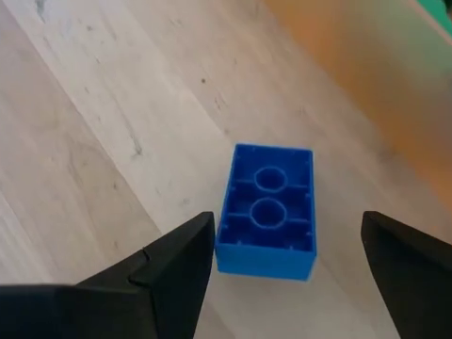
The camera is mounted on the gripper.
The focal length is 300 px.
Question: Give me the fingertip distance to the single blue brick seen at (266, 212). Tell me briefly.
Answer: The distance from the fingertips to the single blue brick seen at (266, 212) is 0.010 m.

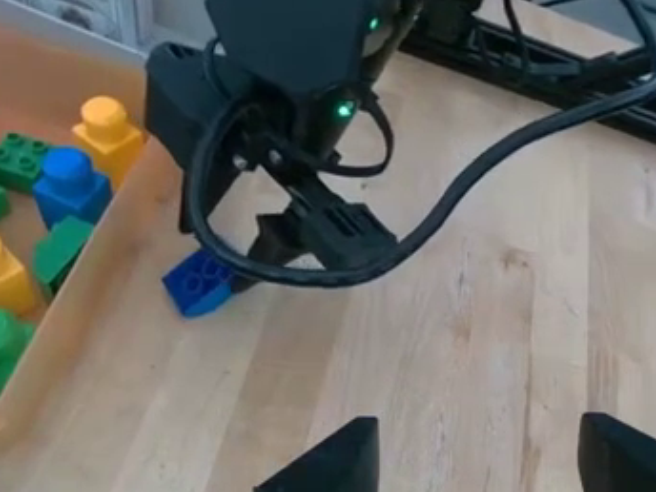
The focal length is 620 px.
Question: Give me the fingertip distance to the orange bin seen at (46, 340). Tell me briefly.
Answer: The distance from the fingertips to the orange bin seen at (46, 340) is 0.286 m.

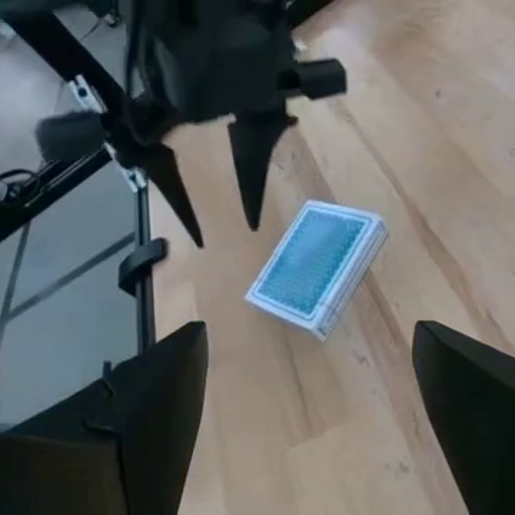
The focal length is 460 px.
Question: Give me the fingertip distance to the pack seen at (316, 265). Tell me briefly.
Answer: The distance from the fingertips to the pack seen at (316, 265) is 0.204 m.

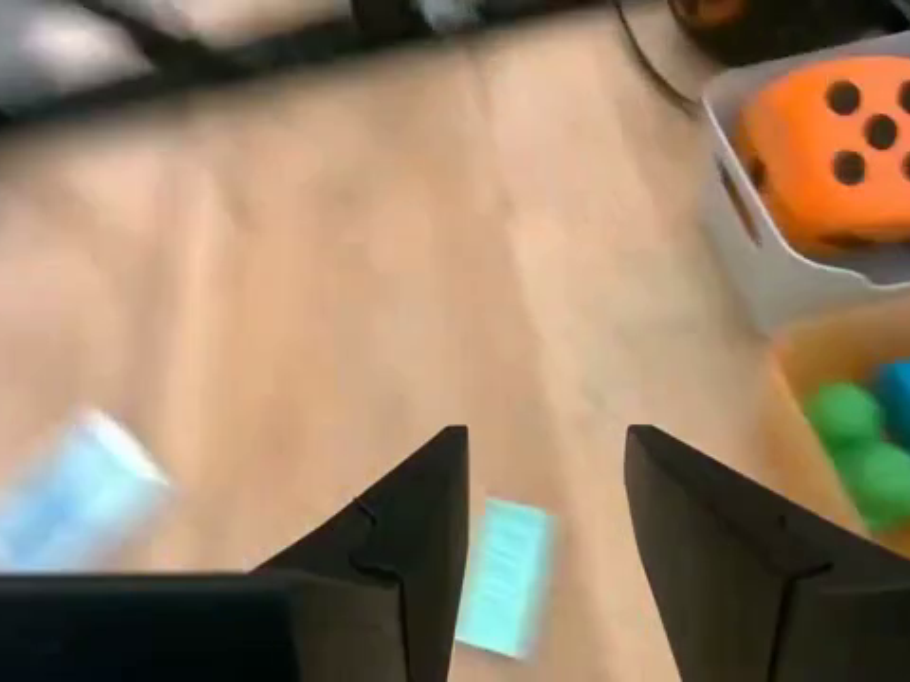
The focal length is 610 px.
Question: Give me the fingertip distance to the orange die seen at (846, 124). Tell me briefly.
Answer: The distance from the fingertips to the orange die seen at (846, 124) is 0.250 m.

